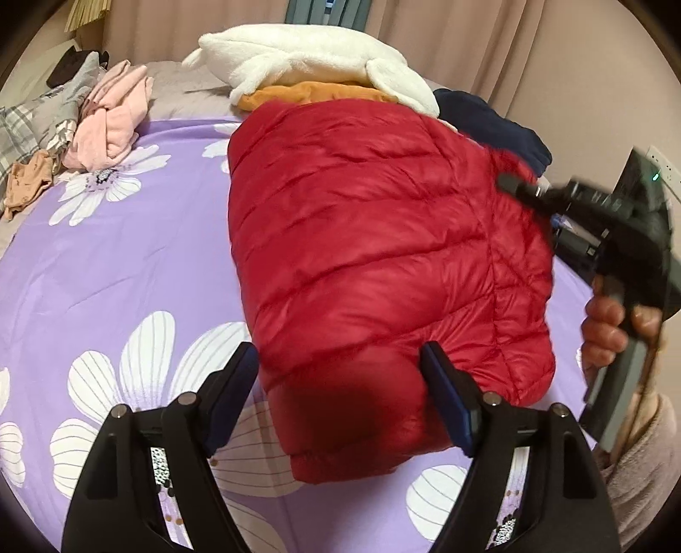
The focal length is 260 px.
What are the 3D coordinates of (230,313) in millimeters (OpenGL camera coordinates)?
(-92, -29, -204)

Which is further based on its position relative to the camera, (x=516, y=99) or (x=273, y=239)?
(x=516, y=99)

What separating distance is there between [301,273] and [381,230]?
1.60 inches

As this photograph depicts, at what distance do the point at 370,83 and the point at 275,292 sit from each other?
0.51 metres

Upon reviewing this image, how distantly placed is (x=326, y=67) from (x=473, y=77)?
1054 millimetres

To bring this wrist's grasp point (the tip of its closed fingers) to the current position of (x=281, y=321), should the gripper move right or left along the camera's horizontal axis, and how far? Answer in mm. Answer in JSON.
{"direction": "left", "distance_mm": 26}

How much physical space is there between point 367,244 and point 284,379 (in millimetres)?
68

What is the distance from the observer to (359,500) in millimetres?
130

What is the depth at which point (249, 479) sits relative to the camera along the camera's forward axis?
128mm

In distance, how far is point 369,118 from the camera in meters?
0.15

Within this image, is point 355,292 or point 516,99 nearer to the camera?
point 355,292

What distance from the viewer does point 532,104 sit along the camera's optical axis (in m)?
0.81

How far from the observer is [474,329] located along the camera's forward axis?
0.12 metres

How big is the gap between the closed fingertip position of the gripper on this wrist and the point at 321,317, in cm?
3.3

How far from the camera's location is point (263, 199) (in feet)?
0.47

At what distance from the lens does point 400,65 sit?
1.440 feet

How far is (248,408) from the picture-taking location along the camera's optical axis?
0.528 feet

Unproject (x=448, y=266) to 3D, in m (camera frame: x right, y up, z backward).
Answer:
(0.052, 0.006, -0.121)

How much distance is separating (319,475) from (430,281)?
0.331 feet

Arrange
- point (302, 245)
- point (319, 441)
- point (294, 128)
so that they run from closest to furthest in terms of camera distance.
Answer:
point (319, 441) → point (302, 245) → point (294, 128)

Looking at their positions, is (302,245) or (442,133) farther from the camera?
(442,133)

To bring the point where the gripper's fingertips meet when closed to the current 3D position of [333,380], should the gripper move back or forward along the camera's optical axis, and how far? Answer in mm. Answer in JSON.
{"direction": "back", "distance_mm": 34}

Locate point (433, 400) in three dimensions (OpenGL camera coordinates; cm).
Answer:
(3.6, -4.7, -9.1)

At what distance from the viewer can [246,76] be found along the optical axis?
332 mm

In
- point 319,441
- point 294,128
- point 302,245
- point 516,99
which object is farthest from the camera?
point 516,99

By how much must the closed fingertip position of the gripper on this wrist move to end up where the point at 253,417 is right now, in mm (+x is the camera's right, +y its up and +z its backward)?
(-61, -61, -27)

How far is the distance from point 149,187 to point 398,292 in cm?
37.0
